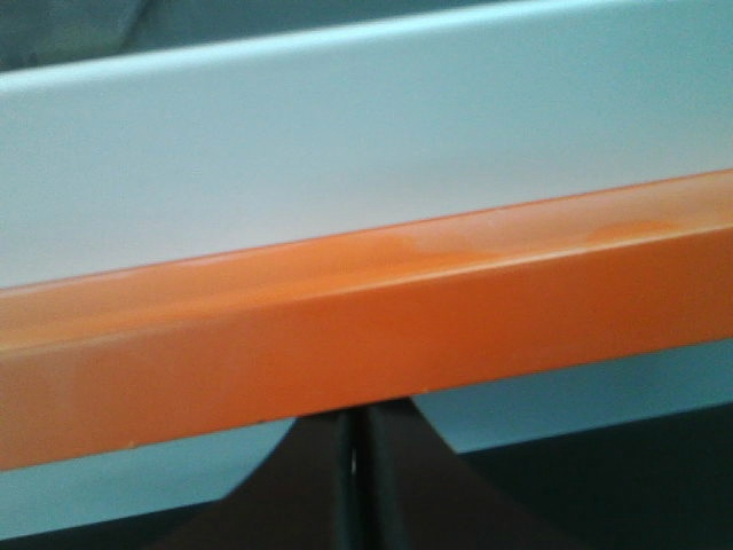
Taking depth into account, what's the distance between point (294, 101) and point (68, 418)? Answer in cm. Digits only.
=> 7
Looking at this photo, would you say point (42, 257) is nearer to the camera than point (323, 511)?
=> no
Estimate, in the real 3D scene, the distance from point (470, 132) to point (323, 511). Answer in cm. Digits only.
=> 8
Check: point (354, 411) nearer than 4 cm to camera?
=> no
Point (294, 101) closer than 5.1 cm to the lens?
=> no
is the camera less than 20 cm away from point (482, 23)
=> yes
